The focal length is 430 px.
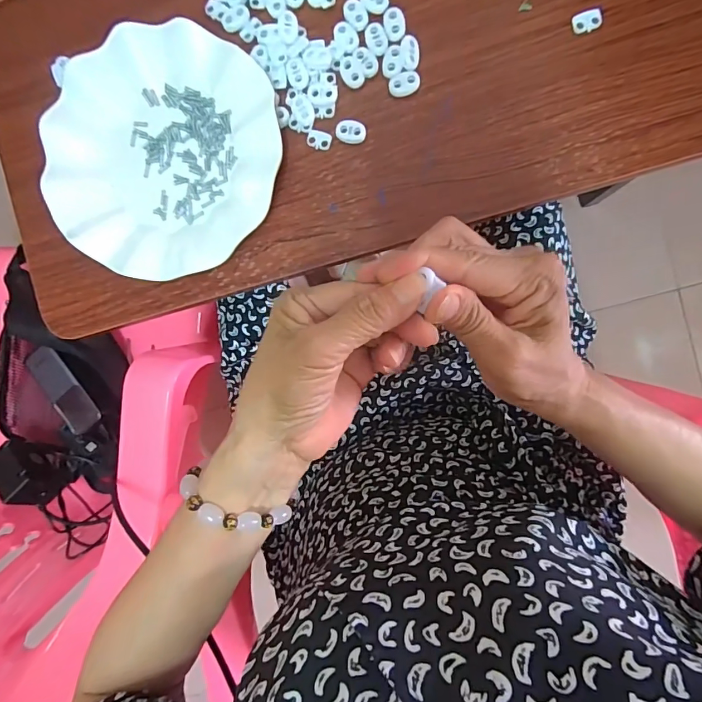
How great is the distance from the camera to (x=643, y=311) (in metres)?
0.829

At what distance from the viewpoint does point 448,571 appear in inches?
8.38

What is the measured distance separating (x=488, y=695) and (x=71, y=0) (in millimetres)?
553

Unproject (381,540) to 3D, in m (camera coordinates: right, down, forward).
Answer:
(0.018, 0.112, 0.254)

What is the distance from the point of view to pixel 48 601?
475mm

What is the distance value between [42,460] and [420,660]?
62.7 cm

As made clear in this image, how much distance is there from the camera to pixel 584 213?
81.5 centimetres

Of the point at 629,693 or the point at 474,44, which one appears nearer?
the point at 629,693

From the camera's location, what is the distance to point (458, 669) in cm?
17.9

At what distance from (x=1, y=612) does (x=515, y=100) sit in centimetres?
70.4

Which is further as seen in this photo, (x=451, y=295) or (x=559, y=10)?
(x=559, y=10)

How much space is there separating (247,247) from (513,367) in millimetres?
231

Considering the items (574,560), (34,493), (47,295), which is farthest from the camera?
(34,493)

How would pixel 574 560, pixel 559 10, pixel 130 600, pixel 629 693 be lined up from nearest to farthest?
1. pixel 629 693
2. pixel 574 560
3. pixel 130 600
4. pixel 559 10

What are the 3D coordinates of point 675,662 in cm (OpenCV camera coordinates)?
(12.5, 12.0, 16.5)

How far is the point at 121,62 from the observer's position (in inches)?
13.42

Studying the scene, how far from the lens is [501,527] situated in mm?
236

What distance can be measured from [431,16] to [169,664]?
475 millimetres

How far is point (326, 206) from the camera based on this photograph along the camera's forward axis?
1.119 ft

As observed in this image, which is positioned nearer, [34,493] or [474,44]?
[474,44]

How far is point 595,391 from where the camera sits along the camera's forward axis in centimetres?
25.0

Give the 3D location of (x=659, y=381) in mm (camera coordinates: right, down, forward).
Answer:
(596, 59, 836)

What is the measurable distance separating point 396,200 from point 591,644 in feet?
0.952
